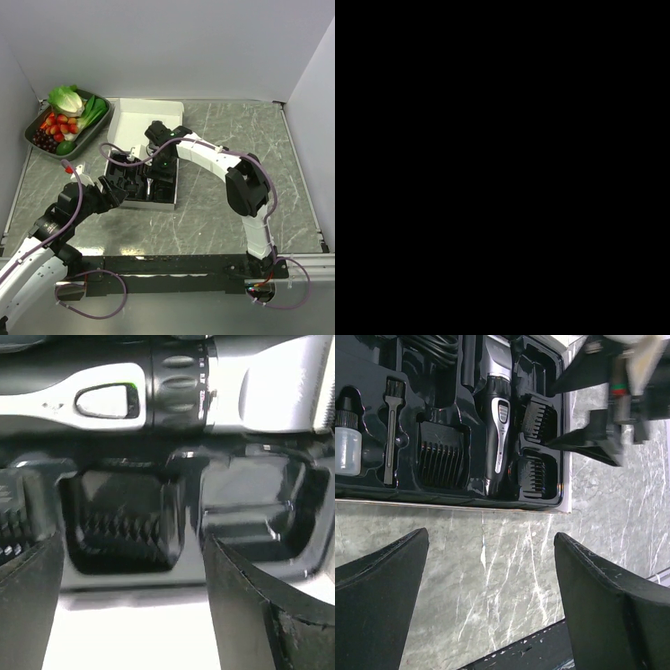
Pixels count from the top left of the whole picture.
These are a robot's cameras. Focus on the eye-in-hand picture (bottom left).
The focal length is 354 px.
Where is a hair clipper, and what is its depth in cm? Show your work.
Pixel: (119, 392)
Opposite edges: (118, 344), (119, 433)
Span in pixels = sqrt((119 - 118)**2 + (433 - 344)**2) = 89 px
Physical span ~ 3.1 cm
Distance from the camera = focal length * physical span / span in pixels = 354 * 3.1 / 89 = 12.3 cm
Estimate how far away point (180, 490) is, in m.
0.149
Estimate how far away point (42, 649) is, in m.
0.122
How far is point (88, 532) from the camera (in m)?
0.160
